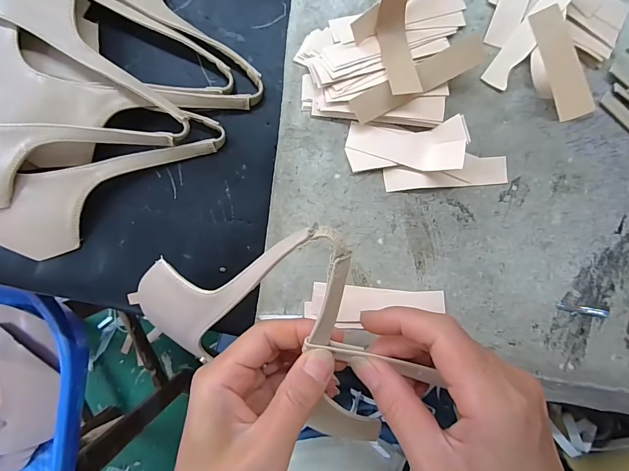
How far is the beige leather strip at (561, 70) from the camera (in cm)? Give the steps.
Opposite edges: (543, 9), (579, 117)
Physical span ≈ 7.0 cm
Span in pixels = √((579 - 543)² + (117 - 9)²) = 114 px
Focal length ≈ 370 px
Depth = focal length · physical span / span in pixels = 370 · 7.0 / 114 = 22.7 cm
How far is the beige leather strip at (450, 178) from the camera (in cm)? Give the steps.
Opposite edges: (383, 177), (507, 168)
Physical span ≈ 8.4 cm
Span in pixels = √((507 - 383)² + (177 - 168)²) = 124 px
Depth = focal length · physical span / span in pixels = 370 · 8.4 / 124 = 25.1 cm
